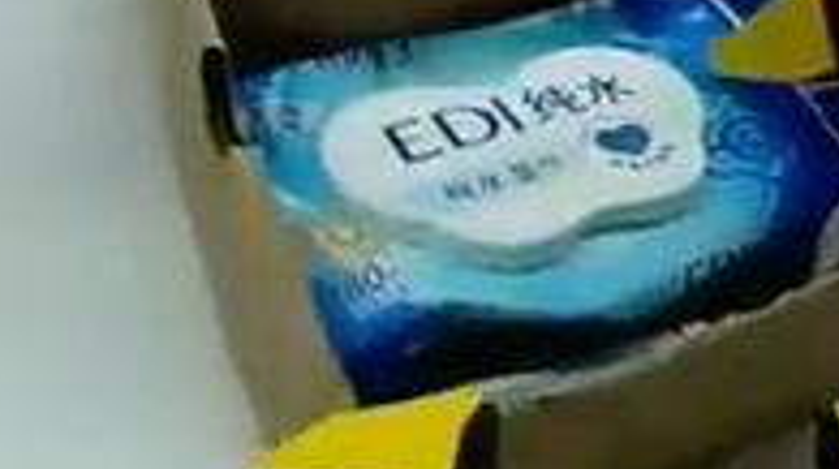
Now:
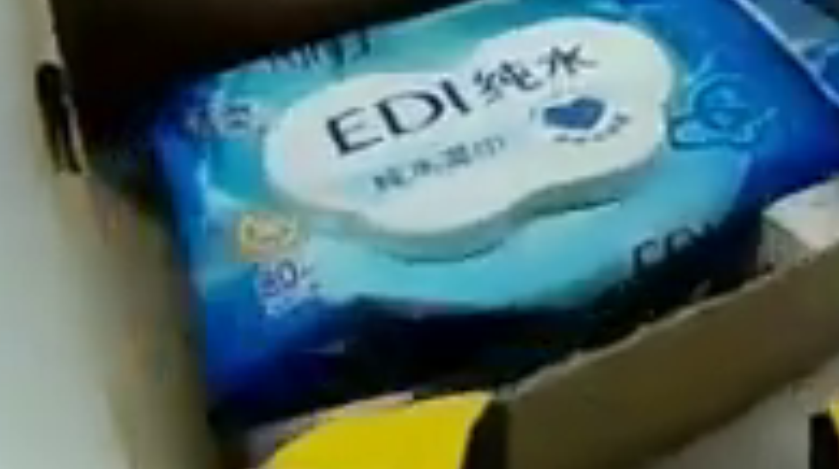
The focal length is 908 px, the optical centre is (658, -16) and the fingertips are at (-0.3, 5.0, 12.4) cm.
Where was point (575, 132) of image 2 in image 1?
[627, 156]
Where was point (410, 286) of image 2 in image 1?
[490, 293]
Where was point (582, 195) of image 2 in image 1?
[639, 215]
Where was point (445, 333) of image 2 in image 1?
[513, 338]
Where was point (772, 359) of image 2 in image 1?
[828, 368]
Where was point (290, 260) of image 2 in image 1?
[374, 263]
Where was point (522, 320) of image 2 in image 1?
[582, 329]
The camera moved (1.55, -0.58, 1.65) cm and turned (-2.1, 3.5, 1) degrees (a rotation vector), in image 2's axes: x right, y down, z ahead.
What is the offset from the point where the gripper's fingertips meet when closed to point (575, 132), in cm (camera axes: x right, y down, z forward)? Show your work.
In image 1: (627, 156)
Lens distortion: small
Without the rotation = (627, 156) rotated by (2.1, -3.5, -1) degrees = (574, 123)
Shift in y = 123 - 132 = -9 px, too small to triangulate
Depth ≈ 22.7 cm
Right of the camera = (x - centre x) × depth / focal length = (575 - 658) × 22.7 / 908 = -2.1 cm
Down from the camera = (y - centre y) × depth / focal length = (132 - (-16)) × 22.7 / 908 = 3.7 cm
From the fingertips = (right, down, depth) - fingertips = (-2.1, 3.7, 22.7) - (-0.3, 5.0, 12.4) = (-1.8, -1.3, 10.3) cm
Is that point where the fingertips would close? no
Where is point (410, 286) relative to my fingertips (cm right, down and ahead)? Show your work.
In image 1: (490, 293)
Lens distortion: too large to triangulate
Depth ≈ 18.1 cm
Right of the camera ≈ -5.3 cm
Down from the camera ≈ 6.4 cm
From the fingertips = (right, down, depth) - fingertips = (-5.3, 6.4, 18.1) - (-0.3, 5.0, 12.4) = (-5.0, 1.4, 5.7) cm
Is that point where the fingertips would close? no
